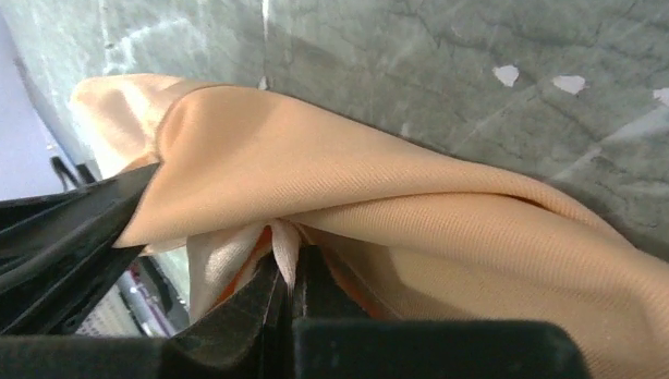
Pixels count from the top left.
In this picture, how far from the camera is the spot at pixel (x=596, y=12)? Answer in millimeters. Roughly 67 millimeters from the viewpoint.
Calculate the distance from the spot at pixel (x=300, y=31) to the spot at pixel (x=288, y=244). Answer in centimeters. roughly 5.5 centimeters
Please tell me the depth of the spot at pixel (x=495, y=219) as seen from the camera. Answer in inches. Around 3.4 inches.
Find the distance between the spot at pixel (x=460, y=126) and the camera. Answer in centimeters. Maybe 9.5 centimeters.
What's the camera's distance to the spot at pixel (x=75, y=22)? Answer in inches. Maybe 11.3 inches.
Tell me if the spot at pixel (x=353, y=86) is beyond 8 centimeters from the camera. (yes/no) Yes
